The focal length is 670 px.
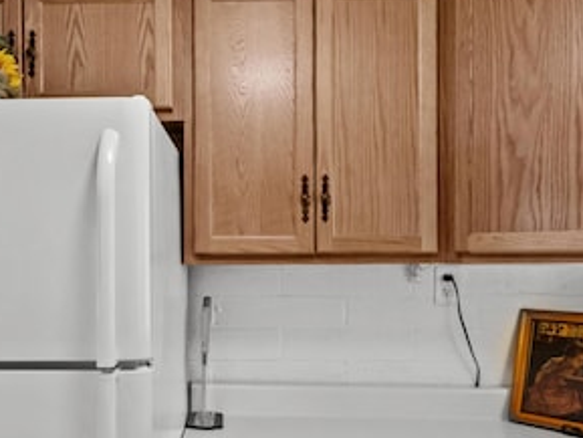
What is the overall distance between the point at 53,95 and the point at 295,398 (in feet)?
3.85

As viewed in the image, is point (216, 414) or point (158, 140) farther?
point (216, 414)

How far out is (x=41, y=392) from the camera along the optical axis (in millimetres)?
1240

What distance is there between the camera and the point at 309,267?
2209mm

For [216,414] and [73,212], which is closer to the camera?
[73,212]

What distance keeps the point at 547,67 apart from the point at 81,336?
1297 mm

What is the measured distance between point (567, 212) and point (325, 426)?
913 millimetres

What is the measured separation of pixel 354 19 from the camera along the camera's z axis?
76.4 inches

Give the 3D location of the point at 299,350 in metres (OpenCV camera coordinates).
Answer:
(0.02, 0.43, 2.19)

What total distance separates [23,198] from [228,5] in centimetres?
92

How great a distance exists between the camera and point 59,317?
1260 millimetres

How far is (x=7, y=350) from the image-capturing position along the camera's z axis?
125 centimetres

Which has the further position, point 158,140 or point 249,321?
point 249,321

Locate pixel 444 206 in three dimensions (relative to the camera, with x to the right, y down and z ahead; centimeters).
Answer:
(42, -3, 194)

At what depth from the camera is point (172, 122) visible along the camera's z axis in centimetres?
190

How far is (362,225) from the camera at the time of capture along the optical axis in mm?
1909

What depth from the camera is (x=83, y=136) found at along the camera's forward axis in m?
1.30

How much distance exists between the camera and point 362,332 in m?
2.20

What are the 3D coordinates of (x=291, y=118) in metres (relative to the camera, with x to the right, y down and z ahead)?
(-0.01, -0.28, 1.91)

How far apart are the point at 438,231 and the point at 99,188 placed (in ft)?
3.39

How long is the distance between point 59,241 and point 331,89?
3.08ft
